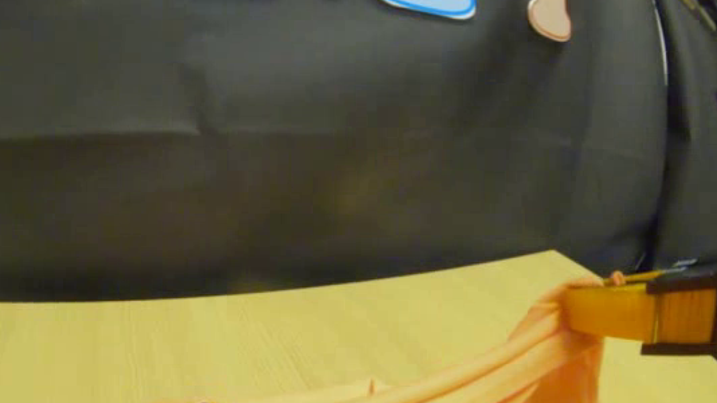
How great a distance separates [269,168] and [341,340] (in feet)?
0.702

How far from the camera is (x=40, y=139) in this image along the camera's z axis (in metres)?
0.325

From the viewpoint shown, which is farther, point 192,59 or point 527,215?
point 527,215

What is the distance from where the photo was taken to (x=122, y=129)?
0.364m

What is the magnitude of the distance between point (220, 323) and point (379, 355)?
155mm

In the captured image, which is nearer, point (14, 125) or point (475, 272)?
point (14, 125)

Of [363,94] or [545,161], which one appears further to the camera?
[545,161]

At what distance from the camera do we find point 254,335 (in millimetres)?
369

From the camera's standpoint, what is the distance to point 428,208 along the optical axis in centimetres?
57.3

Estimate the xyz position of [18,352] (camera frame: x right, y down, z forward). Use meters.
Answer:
(-0.267, 0.148, 0.250)

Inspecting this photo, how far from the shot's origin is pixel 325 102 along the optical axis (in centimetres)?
46.1

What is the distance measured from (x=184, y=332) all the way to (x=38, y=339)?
0.444ft

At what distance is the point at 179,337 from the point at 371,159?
30.7cm

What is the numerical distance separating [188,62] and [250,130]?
102 millimetres

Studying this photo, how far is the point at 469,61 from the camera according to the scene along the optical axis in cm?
52.9

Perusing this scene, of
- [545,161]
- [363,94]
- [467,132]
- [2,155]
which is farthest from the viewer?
[545,161]

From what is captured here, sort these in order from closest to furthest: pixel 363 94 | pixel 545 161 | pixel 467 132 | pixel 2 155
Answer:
pixel 2 155 → pixel 363 94 → pixel 467 132 → pixel 545 161

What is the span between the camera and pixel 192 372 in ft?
0.992

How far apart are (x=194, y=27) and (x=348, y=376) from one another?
40.1cm

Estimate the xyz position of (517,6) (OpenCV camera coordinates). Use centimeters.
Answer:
(26.7, -31.0, 54.7)

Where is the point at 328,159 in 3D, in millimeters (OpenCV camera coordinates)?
(-33, -53, 480)

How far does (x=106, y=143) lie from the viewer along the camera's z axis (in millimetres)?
360

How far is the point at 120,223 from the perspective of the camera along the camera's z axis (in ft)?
1.275
